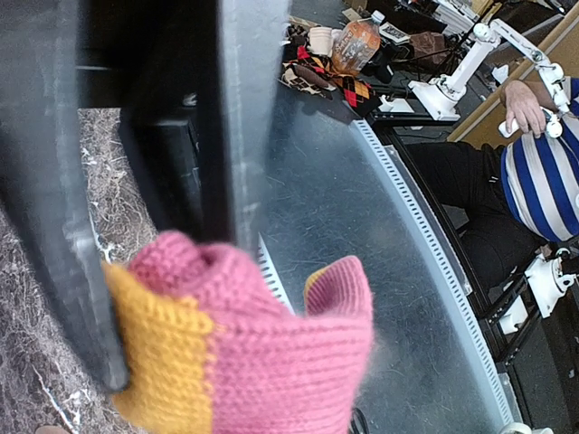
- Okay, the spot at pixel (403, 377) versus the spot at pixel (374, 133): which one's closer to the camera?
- The spot at pixel (403, 377)
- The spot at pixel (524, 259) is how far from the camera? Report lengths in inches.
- 27.6 inches
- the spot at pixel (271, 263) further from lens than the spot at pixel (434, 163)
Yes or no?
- No
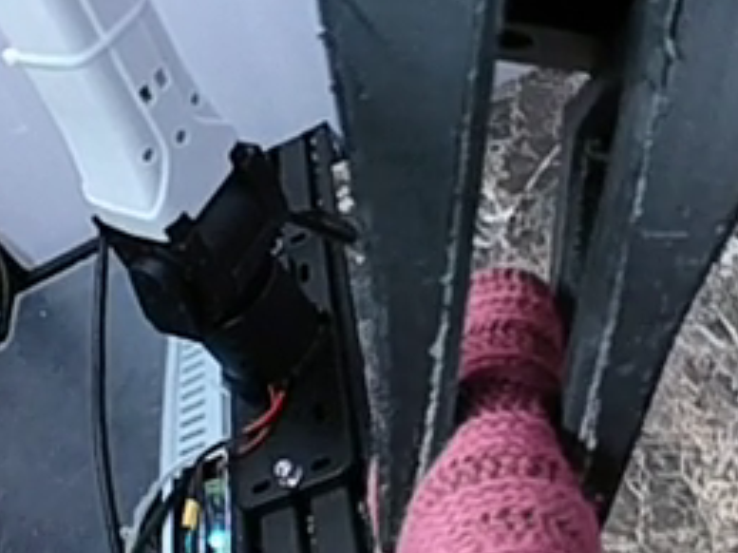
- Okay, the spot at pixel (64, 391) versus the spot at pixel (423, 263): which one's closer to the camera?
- The spot at pixel (423, 263)
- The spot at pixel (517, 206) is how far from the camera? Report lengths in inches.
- 21.9 inches
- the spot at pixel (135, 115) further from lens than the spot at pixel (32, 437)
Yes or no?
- No
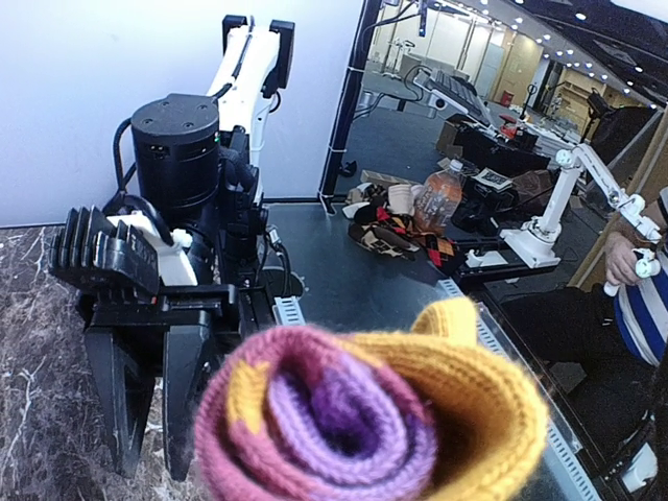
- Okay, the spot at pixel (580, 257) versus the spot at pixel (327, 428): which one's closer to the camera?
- The spot at pixel (327, 428)
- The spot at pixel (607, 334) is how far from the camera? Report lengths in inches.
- 30.1 inches
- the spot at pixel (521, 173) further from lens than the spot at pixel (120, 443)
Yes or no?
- Yes
